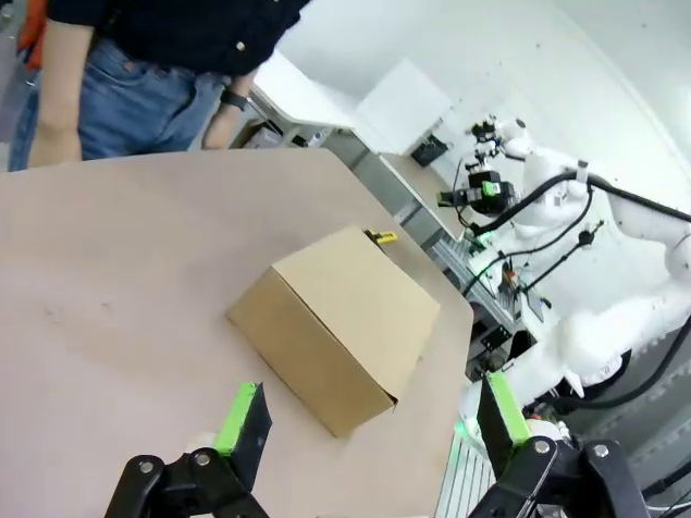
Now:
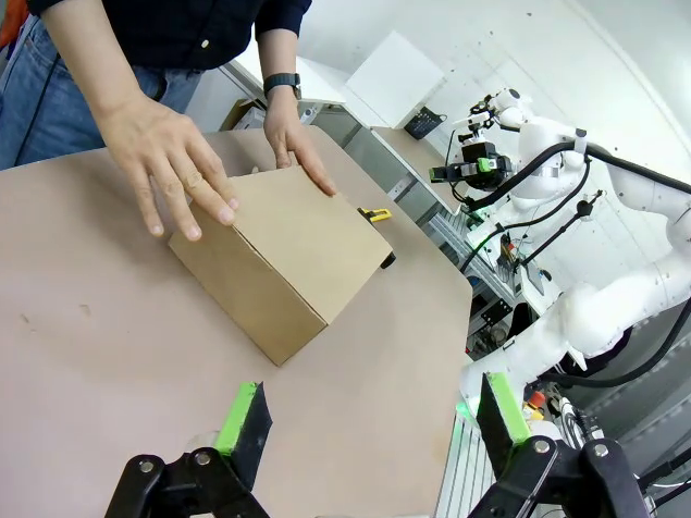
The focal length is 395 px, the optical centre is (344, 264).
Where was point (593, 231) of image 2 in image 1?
[594, 260]
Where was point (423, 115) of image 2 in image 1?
[430, 143]
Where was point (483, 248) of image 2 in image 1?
[485, 275]
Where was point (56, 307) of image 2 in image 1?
[81, 303]
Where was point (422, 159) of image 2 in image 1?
[428, 186]
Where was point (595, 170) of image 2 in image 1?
[597, 200]
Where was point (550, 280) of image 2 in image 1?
[550, 308]
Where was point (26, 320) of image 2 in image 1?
[53, 313]
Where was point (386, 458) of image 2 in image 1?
[387, 466]
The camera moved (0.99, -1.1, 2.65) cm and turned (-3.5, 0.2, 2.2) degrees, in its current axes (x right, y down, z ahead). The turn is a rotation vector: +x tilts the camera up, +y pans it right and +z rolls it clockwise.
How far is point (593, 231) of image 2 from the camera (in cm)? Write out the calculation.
Match in image 1: (594, 260)
Lens distortion: too large to triangulate
Depth ~ 300.8 cm
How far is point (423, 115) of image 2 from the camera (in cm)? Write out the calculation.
Match in image 1: (430, 143)
Lens distortion: too large to triangulate
Depth ~ 238.0 cm
